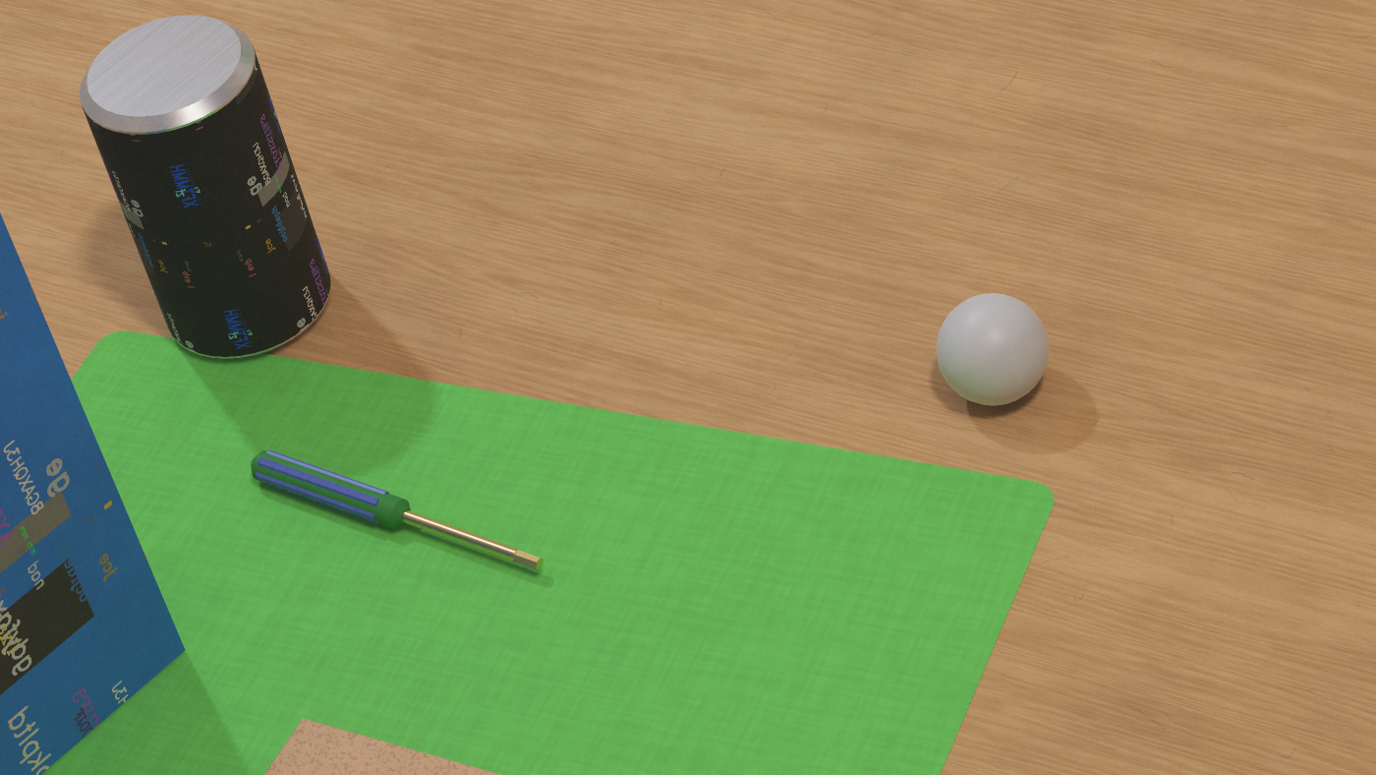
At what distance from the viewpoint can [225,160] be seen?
3.931 feet

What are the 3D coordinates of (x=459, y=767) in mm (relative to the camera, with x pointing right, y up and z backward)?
(-69, -115, -999)

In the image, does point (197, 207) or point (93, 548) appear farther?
point (197, 207)

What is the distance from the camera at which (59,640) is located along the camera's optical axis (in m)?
1.109

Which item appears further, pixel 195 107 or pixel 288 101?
pixel 288 101

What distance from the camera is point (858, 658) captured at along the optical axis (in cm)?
110.3

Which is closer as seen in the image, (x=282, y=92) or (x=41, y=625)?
(x=41, y=625)

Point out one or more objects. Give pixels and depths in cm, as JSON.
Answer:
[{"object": "can", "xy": [206, 185], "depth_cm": 120.1}, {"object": "ball", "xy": [992, 349], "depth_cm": 114.9}]

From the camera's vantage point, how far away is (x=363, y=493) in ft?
3.882

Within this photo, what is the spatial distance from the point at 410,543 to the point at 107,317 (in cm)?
19.5

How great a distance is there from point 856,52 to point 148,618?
38.7 cm

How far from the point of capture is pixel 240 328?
1.249 m

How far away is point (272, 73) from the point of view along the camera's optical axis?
139.2cm

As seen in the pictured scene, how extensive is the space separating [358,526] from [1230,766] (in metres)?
0.333

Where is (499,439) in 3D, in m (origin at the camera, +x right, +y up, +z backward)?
(-0.069, -0.019, -1.208)

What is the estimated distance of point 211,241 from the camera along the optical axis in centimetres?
121.8

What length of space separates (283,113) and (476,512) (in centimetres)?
26.3

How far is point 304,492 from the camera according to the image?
1.195 metres
